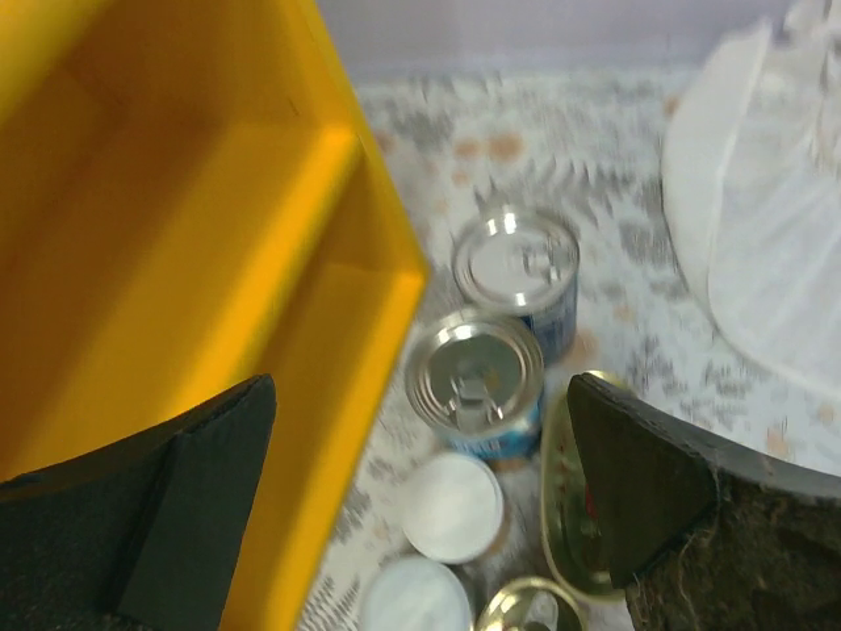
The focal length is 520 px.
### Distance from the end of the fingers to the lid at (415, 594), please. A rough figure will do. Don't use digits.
Twenty-one centimetres.

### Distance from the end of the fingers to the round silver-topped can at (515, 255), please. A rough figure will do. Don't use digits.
Twenty-two centimetres.

